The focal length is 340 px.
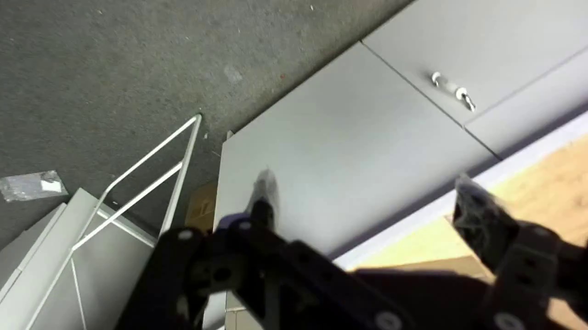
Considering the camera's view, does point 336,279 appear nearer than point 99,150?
Yes

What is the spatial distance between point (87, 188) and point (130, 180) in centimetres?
17.5

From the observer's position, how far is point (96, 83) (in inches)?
48.08

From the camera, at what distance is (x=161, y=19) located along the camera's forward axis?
1.128 metres

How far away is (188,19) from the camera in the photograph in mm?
1137

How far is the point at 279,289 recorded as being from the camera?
0.096 meters

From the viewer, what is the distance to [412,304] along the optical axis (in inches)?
3.28

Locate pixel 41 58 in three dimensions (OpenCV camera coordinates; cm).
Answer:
(-87.2, -36.8, 115.5)

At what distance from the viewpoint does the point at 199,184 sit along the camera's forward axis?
1476 mm

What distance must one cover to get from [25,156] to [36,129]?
5.62 inches

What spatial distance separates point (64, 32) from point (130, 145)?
45.1 centimetres

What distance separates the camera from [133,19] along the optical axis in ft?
3.679

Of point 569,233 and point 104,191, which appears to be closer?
point 569,233

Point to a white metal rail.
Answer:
(152, 187)

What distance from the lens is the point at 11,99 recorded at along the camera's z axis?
3.995ft

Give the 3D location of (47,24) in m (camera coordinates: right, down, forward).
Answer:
(-0.811, -0.461, 1.103)

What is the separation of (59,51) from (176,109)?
416 millimetres

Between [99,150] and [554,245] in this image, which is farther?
[99,150]
